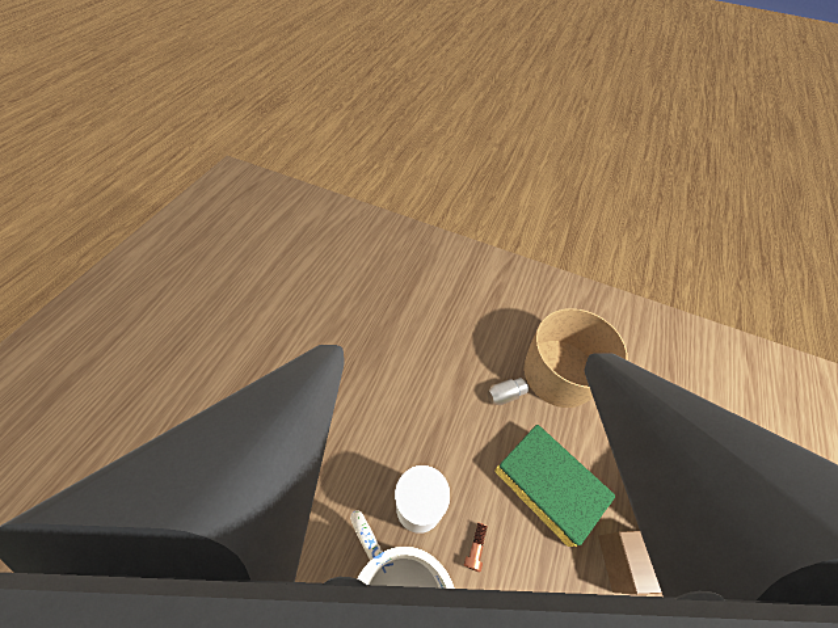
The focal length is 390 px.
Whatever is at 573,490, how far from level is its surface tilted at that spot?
0°
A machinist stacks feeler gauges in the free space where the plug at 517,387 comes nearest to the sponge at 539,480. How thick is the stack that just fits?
3.4 cm
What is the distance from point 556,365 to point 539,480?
14.0 cm
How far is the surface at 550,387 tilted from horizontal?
86°
